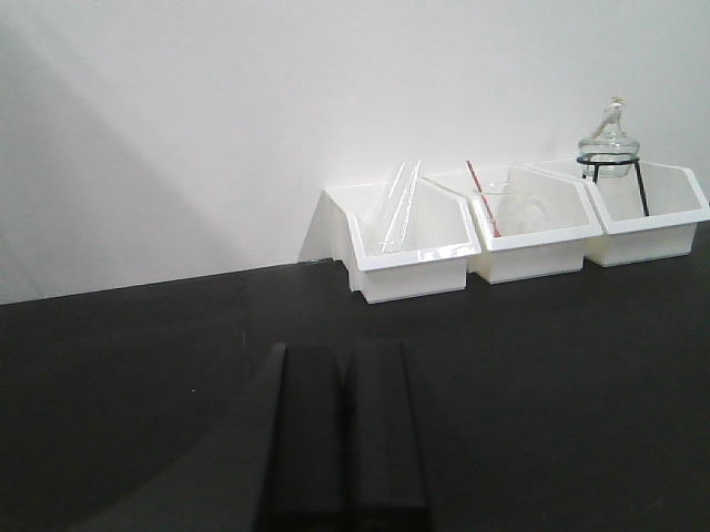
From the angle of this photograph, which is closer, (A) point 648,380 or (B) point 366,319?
(A) point 648,380

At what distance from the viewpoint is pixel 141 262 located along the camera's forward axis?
2.622ft

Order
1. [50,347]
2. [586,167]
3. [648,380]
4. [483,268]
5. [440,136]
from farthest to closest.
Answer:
[440,136]
[586,167]
[483,268]
[50,347]
[648,380]

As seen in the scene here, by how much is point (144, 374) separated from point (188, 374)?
1.77 inches

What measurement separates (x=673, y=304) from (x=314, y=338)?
1.273 feet

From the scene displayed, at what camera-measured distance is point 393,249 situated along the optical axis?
775 mm

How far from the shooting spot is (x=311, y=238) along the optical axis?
2.769ft

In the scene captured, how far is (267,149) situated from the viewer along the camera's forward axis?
0.794 meters

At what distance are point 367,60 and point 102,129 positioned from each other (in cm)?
37.8

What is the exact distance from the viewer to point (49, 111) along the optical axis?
2.377 ft

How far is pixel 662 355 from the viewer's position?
497mm

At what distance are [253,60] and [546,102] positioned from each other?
1.493 ft

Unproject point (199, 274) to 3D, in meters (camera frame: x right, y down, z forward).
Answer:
(-0.215, 0.048, 0.821)

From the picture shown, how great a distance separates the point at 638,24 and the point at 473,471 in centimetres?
97.1

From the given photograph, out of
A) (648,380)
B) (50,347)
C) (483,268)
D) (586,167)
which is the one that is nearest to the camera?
(648,380)

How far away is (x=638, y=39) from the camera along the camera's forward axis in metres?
0.866

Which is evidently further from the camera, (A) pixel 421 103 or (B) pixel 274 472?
(A) pixel 421 103

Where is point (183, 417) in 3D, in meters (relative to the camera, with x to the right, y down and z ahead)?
(-0.135, 0.149, 0.466)

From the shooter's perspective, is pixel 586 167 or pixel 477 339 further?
pixel 586 167

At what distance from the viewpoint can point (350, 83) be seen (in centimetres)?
79.3

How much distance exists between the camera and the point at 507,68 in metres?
0.834

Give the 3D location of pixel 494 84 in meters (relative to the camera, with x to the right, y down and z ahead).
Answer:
(0.230, -0.240, 0.837)

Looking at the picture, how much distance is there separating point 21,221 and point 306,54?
452 millimetres
